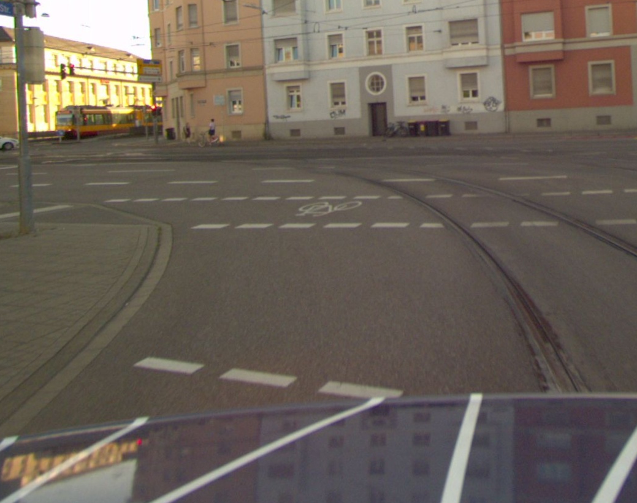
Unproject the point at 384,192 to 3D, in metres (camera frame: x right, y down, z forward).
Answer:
(1.37, -1.16, 11.86)

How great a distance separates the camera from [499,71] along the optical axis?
32.1m

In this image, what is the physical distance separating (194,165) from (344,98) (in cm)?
1847

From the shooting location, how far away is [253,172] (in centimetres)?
1867

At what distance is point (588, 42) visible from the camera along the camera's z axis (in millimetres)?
28646

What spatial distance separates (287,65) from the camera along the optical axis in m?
39.7

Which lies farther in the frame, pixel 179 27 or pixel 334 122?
pixel 179 27

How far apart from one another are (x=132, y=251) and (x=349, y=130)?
31746mm

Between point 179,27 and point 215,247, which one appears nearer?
point 215,247

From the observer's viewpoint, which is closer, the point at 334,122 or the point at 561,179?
the point at 561,179

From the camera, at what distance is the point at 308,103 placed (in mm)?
40360

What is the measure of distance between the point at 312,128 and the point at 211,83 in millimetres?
9435

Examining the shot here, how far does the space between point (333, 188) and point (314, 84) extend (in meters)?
28.5

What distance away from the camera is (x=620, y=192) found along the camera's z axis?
879cm

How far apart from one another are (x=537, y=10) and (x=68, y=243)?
2883 cm

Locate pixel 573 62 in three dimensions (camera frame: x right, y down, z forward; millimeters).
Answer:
(14821, -10757, 29447)

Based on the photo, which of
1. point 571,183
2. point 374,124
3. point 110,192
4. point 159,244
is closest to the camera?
point 159,244

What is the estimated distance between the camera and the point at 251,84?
42.7 meters

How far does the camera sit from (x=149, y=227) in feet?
34.2

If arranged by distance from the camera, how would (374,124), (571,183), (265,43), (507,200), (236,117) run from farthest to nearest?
1. (236,117)
2. (265,43)
3. (374,124)
4. (571,183)
5. (507,200)

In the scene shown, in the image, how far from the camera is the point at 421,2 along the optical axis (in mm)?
33812

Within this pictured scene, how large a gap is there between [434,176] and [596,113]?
70.4ft

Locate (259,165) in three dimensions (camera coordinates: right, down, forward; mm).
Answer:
(-1964, -3022, 20882)
